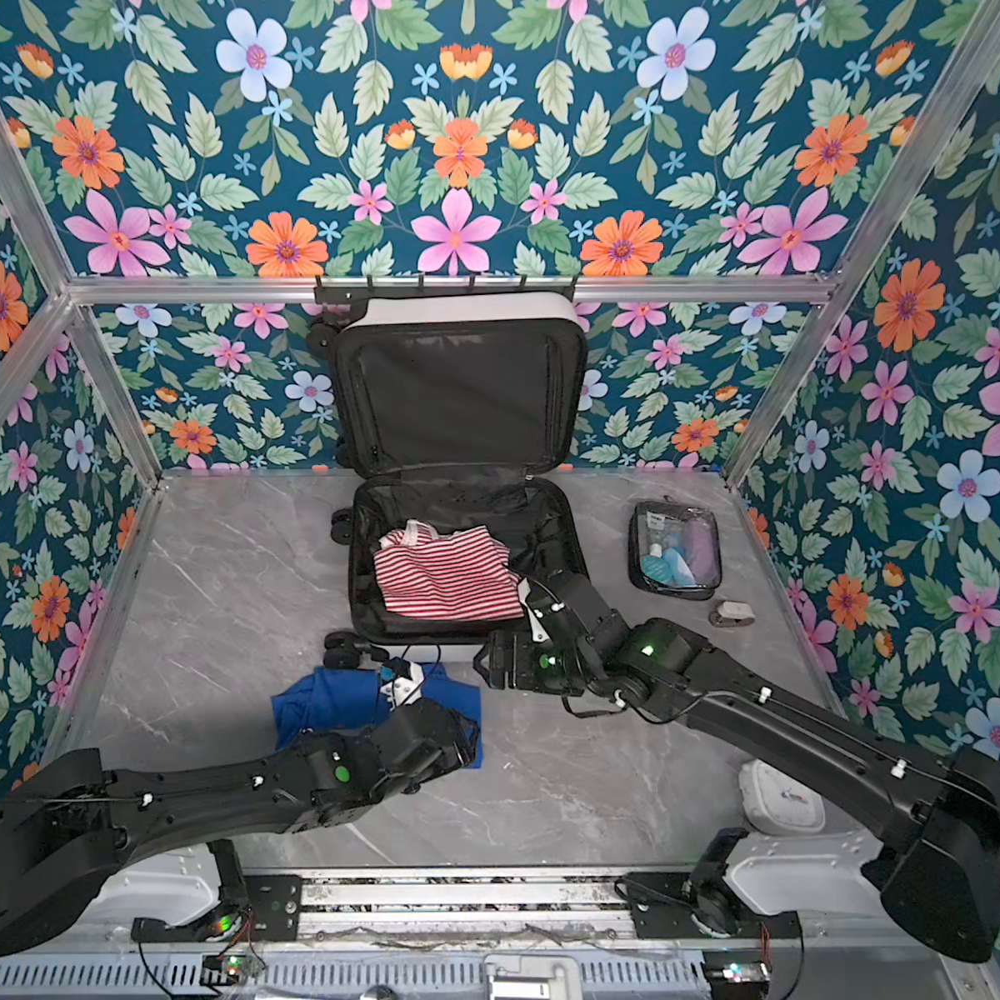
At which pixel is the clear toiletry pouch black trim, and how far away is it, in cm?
(674, 547), 109.5 cm
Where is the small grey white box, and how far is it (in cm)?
(729, 613), 97.6 cm
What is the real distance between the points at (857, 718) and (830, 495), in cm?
35.1
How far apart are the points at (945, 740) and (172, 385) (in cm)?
128.5
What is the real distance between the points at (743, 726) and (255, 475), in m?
0.999
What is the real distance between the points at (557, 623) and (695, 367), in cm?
70.4
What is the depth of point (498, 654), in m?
0.706
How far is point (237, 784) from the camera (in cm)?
51.6
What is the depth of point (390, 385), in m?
0.935
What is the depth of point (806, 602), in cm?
105.5
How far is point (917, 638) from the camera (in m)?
0.837
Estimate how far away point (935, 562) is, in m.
0.804
